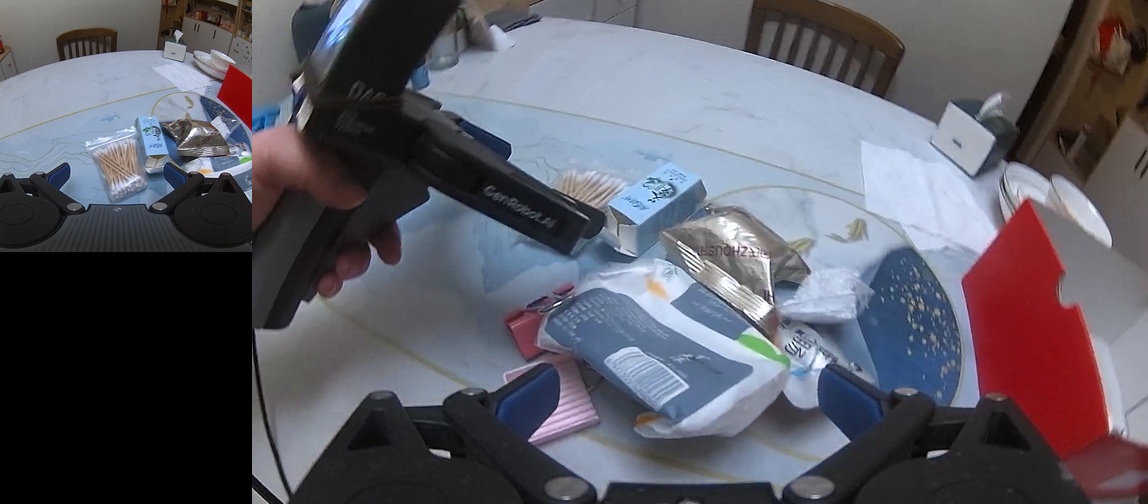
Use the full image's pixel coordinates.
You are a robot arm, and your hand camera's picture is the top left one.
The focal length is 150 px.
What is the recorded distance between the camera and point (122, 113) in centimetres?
27.3

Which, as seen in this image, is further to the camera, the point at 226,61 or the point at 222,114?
the point at 226,61

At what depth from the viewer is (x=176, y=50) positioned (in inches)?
19.05

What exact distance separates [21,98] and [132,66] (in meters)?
0.334

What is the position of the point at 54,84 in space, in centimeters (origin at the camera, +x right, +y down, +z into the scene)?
(-18.8, -11.2, 33.8)

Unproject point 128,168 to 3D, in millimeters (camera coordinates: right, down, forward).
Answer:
(3, 51, 169)

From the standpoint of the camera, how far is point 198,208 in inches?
2.12

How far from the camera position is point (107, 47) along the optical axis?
1025mm

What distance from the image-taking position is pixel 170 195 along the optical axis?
2.72 inches

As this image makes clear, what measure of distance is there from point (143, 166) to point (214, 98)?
1.012ft

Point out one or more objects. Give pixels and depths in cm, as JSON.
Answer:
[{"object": "chair", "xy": [87, 33], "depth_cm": 89.2}, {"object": "bowl", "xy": [213, 62], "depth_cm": 43.2}, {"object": "tissue box", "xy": [175, 48], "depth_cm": 48.1}, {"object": "gold foil packet", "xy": [199, 137], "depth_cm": 18.2}, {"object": "light blue carton", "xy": [151, 142], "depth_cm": 18.7}, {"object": "paper sheet", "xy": [184, 76], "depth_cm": 40.4}]

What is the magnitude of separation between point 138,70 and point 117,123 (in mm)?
237

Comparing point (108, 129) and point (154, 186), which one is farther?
point (108, 129)

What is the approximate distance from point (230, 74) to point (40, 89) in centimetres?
49.4

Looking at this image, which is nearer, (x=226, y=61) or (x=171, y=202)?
(x=171, y=202)

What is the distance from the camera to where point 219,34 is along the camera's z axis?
1.501 m

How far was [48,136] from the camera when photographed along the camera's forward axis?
0.727ft

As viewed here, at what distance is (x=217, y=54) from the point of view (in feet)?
1.466
